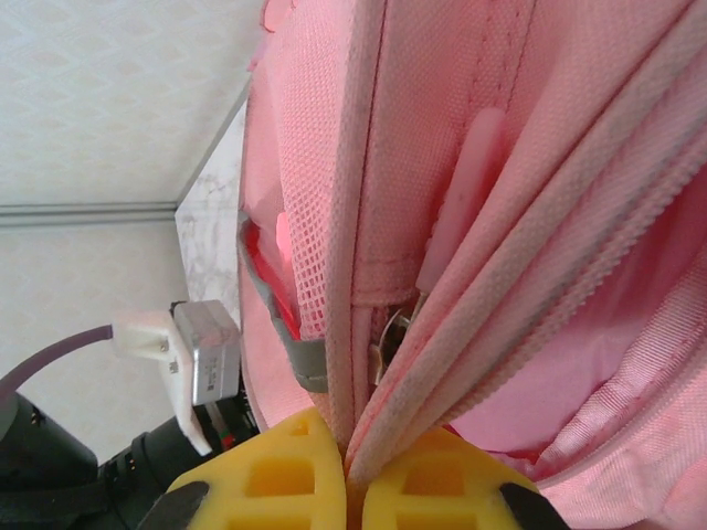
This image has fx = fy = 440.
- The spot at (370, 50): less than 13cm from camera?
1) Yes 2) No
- 1
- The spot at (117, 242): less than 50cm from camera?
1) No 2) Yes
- 1
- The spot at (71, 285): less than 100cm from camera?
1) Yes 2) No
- 1
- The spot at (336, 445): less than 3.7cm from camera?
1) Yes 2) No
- 2
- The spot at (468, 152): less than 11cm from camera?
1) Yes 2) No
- 1
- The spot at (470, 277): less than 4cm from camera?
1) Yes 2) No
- 2
